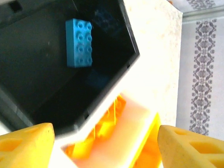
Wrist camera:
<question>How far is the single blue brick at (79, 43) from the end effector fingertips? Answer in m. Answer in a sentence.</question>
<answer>The single blue brick at (79, 43) lies roughly 0.150 m from the fingertips.</answer>
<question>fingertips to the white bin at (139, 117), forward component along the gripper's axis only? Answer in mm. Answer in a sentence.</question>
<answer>To be level with the white bin at (139, 117), the gripper must still advance 151 mm.</answer>
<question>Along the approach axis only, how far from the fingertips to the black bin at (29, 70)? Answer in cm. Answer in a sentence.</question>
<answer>Ignoring sideways offset, the black bin at (29, 70) is ahead of the fingertips along the gripper's axis by 10.0 cm.</answer>
